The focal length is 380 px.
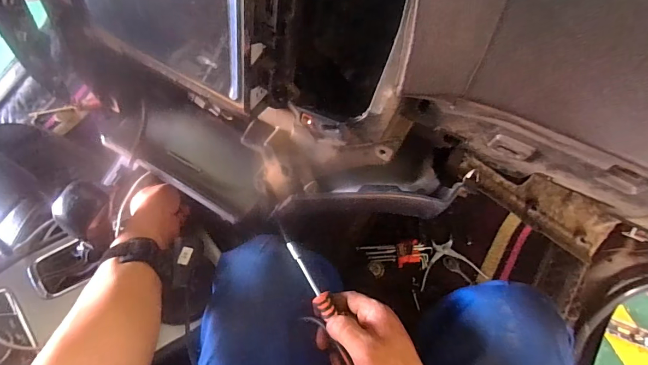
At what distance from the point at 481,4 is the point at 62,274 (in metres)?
0.556

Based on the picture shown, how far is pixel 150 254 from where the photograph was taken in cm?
42.5

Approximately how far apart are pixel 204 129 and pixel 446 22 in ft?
1.069

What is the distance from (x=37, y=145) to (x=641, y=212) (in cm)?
110.9

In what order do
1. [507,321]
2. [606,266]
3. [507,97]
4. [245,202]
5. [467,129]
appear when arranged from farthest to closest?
[606,266]
[245,202]
[507,321]
[467,129]
[507,97]

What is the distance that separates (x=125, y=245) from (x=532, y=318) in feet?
1.432

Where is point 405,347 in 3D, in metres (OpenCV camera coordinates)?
(0.078, 0.157, 0.360)

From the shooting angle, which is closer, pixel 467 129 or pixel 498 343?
pixel 467 129

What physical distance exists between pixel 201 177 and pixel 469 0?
1.113 ft

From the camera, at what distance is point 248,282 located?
420 millimetres

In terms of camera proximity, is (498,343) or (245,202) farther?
(245,202)

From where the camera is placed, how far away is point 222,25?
277 millimetres

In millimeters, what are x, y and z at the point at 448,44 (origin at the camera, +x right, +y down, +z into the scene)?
(81, -90, 246)

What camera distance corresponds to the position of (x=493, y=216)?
86.7cm

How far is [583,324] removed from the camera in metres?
0.801

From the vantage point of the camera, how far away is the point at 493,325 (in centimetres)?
38.5

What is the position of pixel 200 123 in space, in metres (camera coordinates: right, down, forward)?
(-0.153, -0.073, 0.470)

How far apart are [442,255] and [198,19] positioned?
0.741 meters

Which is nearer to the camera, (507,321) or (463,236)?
(507,321)

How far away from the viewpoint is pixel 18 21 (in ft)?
1.309

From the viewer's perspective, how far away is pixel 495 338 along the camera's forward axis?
379mm

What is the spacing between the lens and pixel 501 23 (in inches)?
9.43

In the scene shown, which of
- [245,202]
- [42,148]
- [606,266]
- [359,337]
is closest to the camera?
[359,337]
